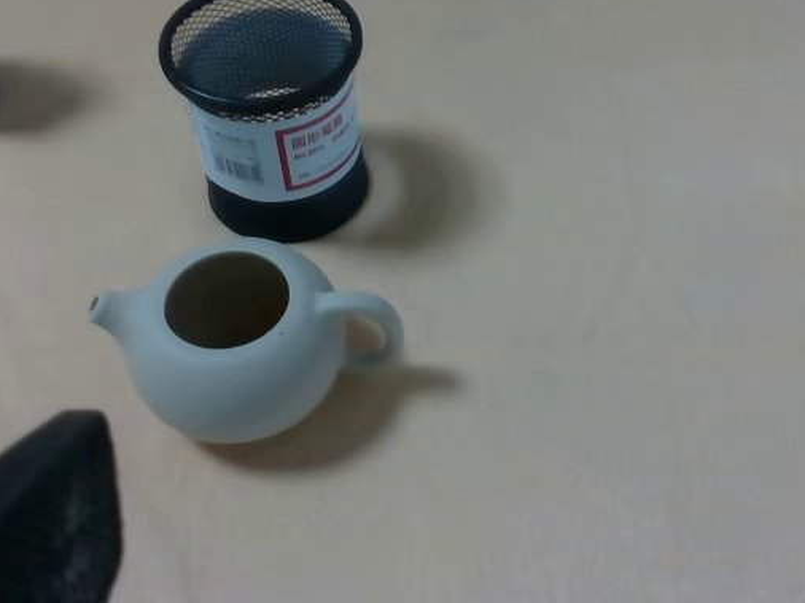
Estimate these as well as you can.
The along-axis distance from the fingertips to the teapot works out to 22.1 cm.
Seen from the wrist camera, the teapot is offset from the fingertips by 8.9 cm left.
